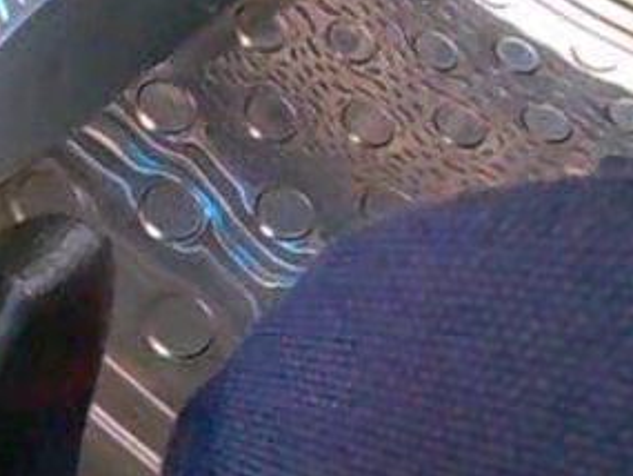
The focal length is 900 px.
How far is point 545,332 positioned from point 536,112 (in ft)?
1.230

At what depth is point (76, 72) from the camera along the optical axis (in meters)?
0.284

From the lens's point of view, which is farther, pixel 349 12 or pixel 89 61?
pixel 349 12

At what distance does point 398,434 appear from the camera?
0.066 meters

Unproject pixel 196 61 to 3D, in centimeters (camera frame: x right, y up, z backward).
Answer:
(-4.8, 7.0, -35.4)

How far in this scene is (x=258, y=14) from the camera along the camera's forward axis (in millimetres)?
382

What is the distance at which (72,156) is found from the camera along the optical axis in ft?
0.988

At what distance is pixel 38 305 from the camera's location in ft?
0.253

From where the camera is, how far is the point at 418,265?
0.240 ft

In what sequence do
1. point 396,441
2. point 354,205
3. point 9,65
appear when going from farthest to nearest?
point 354,205
point 9,65
point 396,441

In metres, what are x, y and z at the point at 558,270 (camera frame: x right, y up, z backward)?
(0.017, -0.002, -0.065)

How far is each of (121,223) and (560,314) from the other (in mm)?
251

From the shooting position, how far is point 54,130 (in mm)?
289

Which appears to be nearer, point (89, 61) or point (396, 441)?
point (396, 441)

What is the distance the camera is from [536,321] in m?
0.064

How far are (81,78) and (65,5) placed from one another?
33 mm

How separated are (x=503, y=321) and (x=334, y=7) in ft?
1.176
